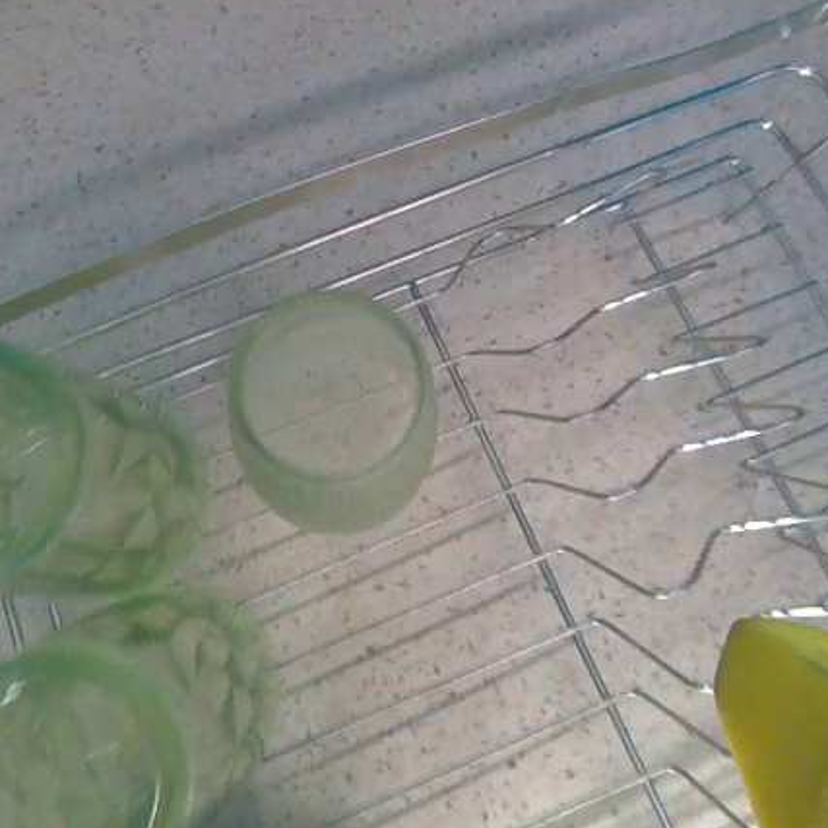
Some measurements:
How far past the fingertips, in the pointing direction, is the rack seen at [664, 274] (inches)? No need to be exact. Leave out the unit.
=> 11
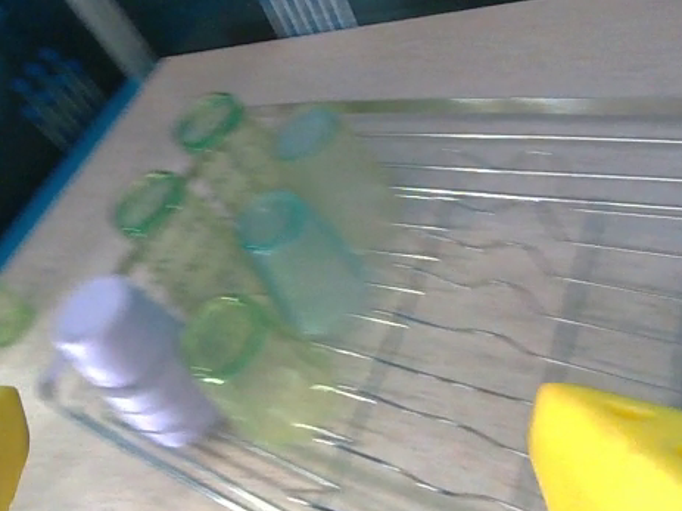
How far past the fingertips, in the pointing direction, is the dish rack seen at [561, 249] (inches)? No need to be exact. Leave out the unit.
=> 12
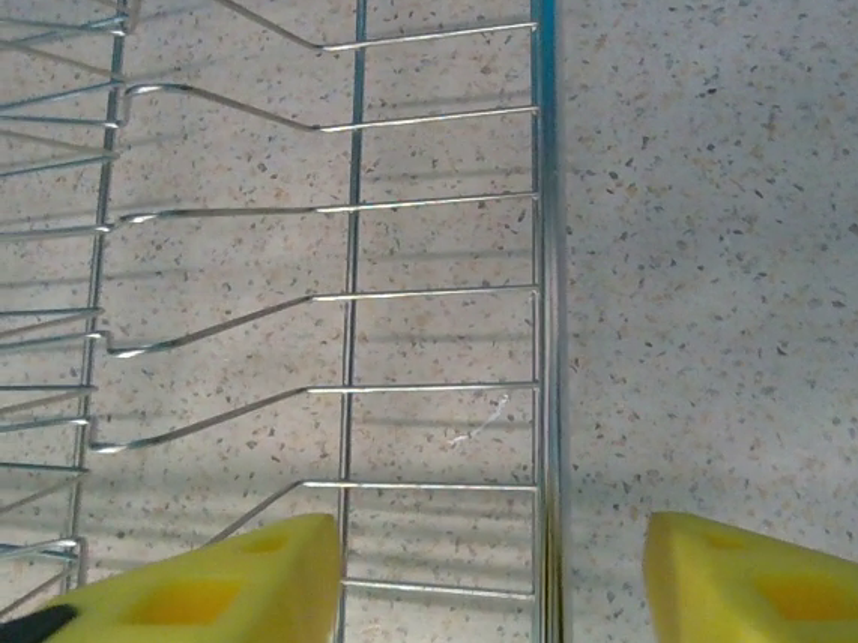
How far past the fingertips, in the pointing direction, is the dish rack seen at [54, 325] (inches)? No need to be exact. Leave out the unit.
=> 7
